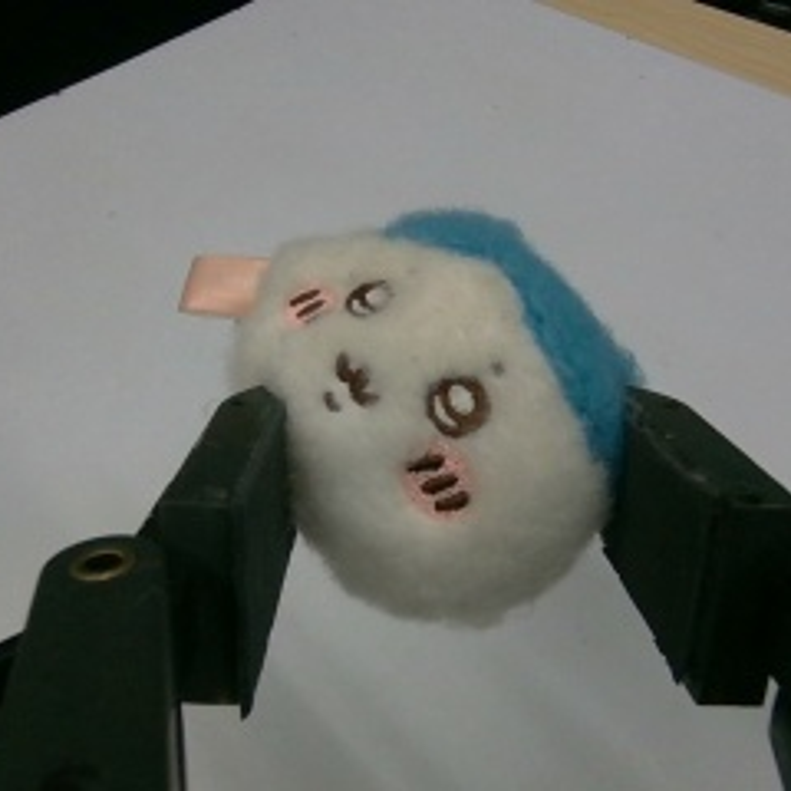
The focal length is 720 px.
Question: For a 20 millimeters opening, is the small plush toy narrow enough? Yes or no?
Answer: No

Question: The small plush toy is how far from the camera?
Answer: 74 millimeters

